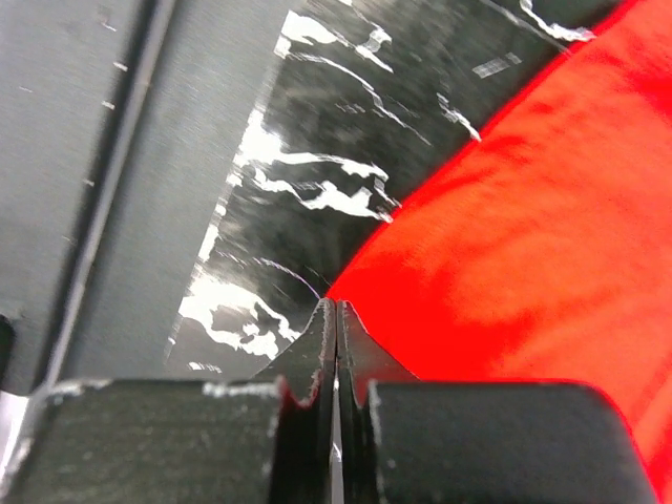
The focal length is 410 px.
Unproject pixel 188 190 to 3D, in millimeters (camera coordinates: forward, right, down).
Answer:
(143, -53, -23)

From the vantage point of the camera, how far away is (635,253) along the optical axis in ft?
0.532

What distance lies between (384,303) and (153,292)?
3.44 inches

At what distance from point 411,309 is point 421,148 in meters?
0.061

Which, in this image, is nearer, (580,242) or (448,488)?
(448,488)

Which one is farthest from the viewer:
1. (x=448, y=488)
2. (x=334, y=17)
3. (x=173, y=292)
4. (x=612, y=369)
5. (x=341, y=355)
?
(x=612, y=369)

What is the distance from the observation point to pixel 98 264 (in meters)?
0.148

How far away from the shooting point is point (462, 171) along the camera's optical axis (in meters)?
0.148

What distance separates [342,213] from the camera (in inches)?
5.90

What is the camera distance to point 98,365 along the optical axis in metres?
0.160

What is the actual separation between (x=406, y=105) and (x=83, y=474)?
0.447 ft

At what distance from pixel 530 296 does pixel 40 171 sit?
182mm

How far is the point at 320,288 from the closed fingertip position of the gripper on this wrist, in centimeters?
1.3

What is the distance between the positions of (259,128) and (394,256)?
66mm

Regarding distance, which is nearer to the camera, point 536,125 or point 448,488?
point 448,488

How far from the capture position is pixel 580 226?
0.157 metres

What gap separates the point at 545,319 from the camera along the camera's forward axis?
0.547 feet

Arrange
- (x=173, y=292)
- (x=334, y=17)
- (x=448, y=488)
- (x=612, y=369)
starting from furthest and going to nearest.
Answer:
(x=612, y=369), (x=173, y=292), (x=334, y=17), (x=448, y=488)

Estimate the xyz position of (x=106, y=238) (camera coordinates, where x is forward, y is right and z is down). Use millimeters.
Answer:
(145, -83, -6)

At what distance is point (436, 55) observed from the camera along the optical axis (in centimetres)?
13.6

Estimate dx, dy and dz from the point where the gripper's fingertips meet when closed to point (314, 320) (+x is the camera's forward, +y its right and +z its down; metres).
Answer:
(-0.027, -0.006, 0.000)

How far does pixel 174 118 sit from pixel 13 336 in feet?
0.333

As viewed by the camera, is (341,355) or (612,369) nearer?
(341,355)

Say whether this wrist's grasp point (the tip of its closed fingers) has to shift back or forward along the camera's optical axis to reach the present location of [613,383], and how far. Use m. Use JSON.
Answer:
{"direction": "forward", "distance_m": 0.030}

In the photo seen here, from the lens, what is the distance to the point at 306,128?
5.51 inches

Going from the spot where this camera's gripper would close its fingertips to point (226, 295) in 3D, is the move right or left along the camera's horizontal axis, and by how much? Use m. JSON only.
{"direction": "left", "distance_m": 0.041}

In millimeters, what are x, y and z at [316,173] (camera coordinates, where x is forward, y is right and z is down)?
(145, -8, -29)
